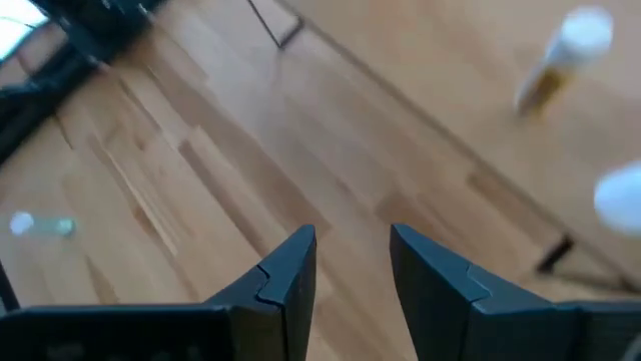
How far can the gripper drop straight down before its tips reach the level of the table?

The tips are 25.1 cm up.

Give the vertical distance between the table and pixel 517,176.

Its height is 15.0 cm.

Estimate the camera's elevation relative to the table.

It's 36.1 cm up.

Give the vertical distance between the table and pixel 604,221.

Its height is 15.0 cm.

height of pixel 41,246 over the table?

Its height is 0.0 cm.

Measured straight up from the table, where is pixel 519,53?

It's 15.0 cm up.

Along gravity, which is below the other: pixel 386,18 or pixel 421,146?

Pixel 421,146 is lower.

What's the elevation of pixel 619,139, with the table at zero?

Its height is 15.1 cm.

